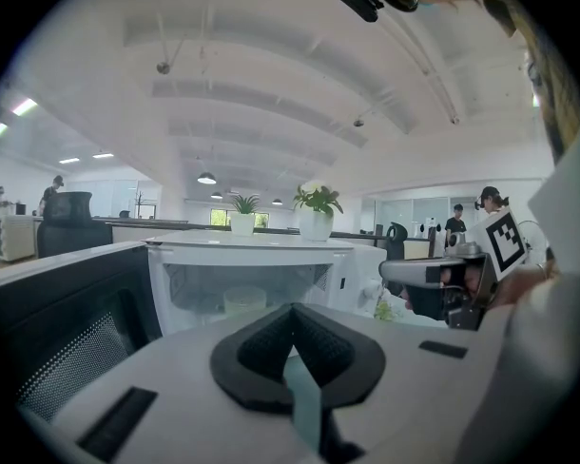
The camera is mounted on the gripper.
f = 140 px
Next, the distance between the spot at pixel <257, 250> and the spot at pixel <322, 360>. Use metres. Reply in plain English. 0.16 m or so.
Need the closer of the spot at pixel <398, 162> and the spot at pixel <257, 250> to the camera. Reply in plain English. The spot at pixel <257, 250> is closest.
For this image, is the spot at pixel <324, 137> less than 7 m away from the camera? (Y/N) Y
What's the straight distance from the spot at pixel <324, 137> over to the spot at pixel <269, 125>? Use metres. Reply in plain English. About 1.49 m, straight-line.
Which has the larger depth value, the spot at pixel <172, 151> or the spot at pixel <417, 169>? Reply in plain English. It would be the spot at pixel <172, 151>.
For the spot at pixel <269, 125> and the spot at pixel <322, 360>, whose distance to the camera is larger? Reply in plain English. It's the spot at pixel <269, 125>.
